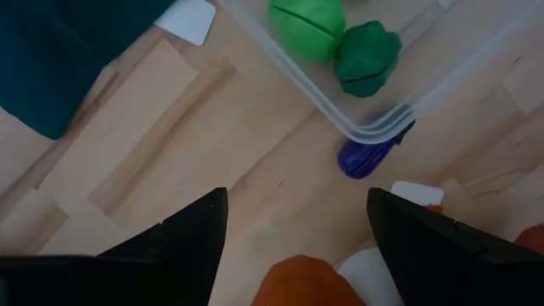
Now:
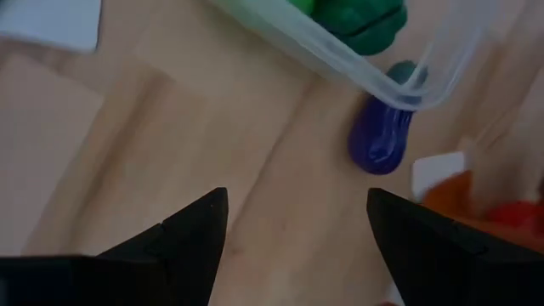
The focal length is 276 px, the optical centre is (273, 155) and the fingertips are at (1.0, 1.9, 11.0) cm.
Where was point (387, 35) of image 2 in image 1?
[367, 89]
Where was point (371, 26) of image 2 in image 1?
[357, 81]
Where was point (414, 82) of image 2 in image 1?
[372, 126]
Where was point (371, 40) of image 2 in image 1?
[356, 89]
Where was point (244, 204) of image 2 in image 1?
[257, 163]
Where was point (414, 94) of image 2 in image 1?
[362, 133]
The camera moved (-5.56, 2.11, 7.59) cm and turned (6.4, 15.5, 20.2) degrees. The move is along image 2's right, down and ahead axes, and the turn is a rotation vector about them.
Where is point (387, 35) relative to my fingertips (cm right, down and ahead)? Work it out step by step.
Same point in image 1: (367, 89)
Lens distortion: small
Corrected for the turn = (367, 89) rotated by (-6.4, -15.5, -20.2) degrees = (268, 109)
Parallax in x = 268 - 387 = -119 px
Pixels from centre = 268 - 273 = -5 px
Depth = (focal length · move right - pixels from centre · move ahead) / parallax = (276 · (-5.56) - (-5) · 7.59) / (-119) = (-1534.56 - (-37.95)) / (-119) = -1496.61 / (-119) = 12.6 cm
Right of the camera = (x - centre x) · depth / focal length = (387 - 273) · 12.6 / 276 = 5.2 cm
Down from the camera = (y - centre y) · depth / focal length = (35 - 155) · 12.6 / 276 = -5.5 cm
Offset = (right, down, depth) - fingertips = (5.2, -5.5, 12.6) - (1.0, 1.9, 11.0) = (4.2, -7.4, 1.6) cm
Between the fingers? no
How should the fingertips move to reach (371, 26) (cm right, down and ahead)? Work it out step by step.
Same point in image 1: (357, 81)
Lens distortion: small
Corrected for the turn = (357, 81) rotated by (-6.4, -15.5, -20.2) degrees = (257, 104)
Parallax in x = 257 - 371 = -114 px
Pixels from centre = 257 - 273 = -16 px
Depth = (focal length · move right - pixels from centre · move ahead) / parallax = (276 · (-5.56) - (-16) · 7.59) / (-114) = (-1534.56 - (-121.44)) / (-114) = -1413.12 / (-114) = 12.4 cm
Right of the camera = (x - centre x) · depth / focal length = (371 - 273) · 12.4 / 276 = 4.4 cm
Down from the camera = (y - centre y) · depth / focal length = (26 - 155) · 12.4 / 276 = -5.8 cm
Offset = (right, down, depth) - fingertips = (4.4, -5.8, 12.4) - (1.0, 1.9, 11.0) = (3.4, -7.7, 1.4) cm
Between the fingers? no
